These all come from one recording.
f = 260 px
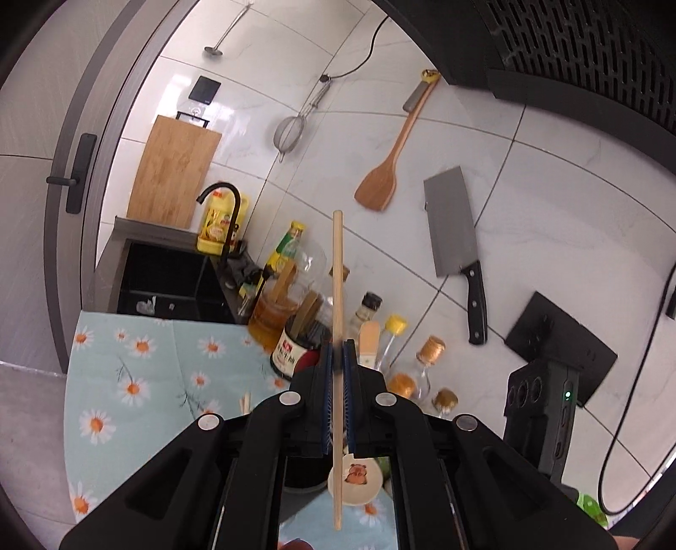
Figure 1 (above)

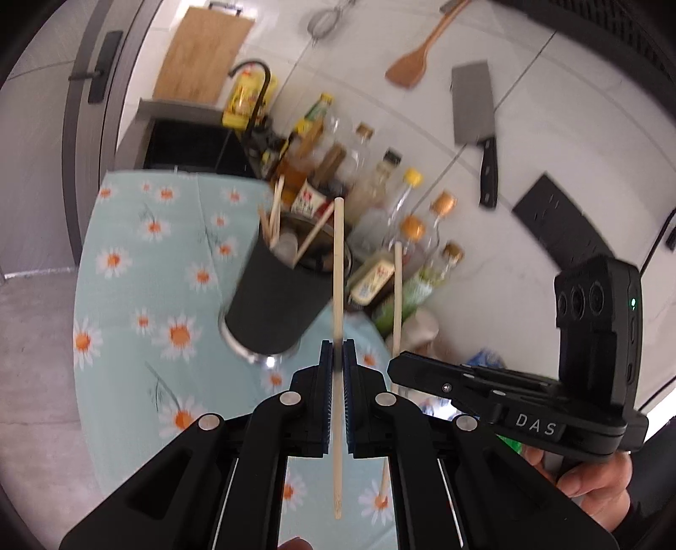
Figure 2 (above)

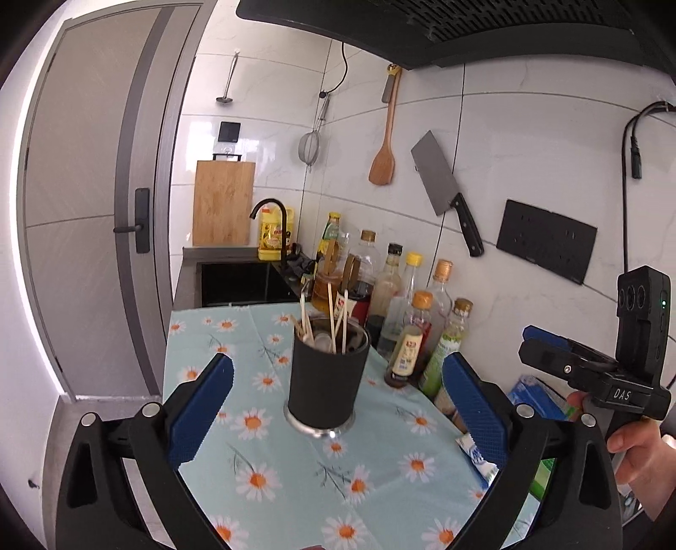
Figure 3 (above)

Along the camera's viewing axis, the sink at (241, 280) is 108 cm out.
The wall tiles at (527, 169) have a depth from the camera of 32 cm.
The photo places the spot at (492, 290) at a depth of 41 cm.
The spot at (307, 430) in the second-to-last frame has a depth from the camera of 7 cm.
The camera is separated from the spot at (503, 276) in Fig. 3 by 39 cm.
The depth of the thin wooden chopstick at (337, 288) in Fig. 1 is 13 cm.
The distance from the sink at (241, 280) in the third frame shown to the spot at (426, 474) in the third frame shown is 101 cm.
